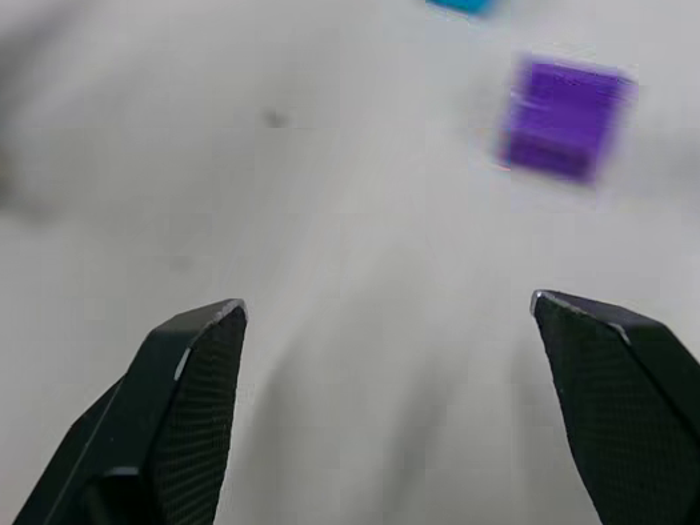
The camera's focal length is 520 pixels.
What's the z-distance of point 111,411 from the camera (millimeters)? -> around 63 mm
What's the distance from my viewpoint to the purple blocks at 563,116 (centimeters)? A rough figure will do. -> around 16 cm
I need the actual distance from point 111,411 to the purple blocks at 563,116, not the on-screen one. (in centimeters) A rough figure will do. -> around 15 cm
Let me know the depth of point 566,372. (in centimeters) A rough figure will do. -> around 9 cm
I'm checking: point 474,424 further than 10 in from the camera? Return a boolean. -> false
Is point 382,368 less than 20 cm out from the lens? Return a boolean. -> true
